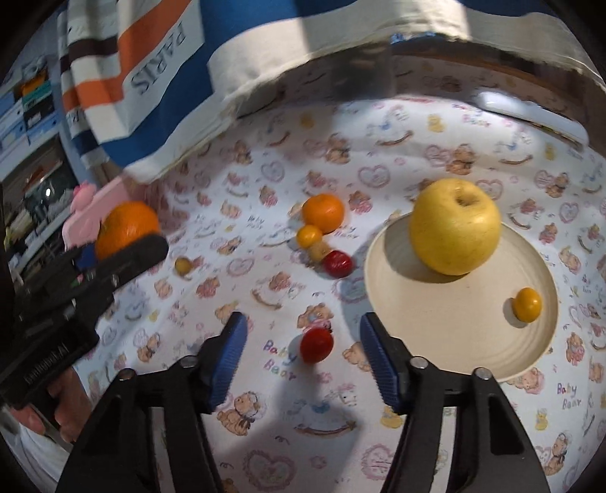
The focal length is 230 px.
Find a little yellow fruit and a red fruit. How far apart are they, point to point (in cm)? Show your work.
Little yellow fruit: pixel (308, 235), depth ≈ 24.7 cm
Red fruit: pixel (338, 262), depth ≈ 21.5 cm
Gap across the image ≈ 3.8 cm
Depth gap = 24.7 − 21.5 = 3.2 cm
Total distance = √(gap across the image² + depth gap²) = √(3.8² + 3.2²) = 5.0 cm
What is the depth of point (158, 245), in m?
0.112
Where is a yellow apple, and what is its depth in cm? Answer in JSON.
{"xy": [454, 226], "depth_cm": 14.6}
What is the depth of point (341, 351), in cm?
16.6
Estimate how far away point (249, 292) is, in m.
0.232
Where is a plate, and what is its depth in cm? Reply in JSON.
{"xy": [454, 341], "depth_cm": 14.2}
